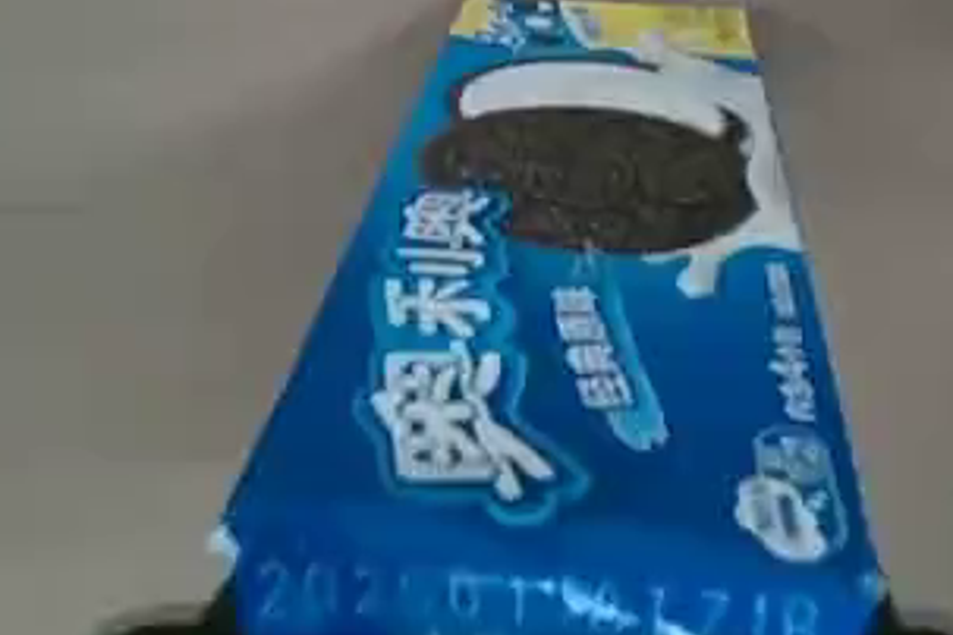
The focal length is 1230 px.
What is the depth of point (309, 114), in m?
0.267
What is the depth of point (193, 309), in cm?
27.4
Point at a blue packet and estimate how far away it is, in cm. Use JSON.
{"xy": [558, 579], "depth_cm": 9.7}
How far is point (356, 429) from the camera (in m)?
0.111
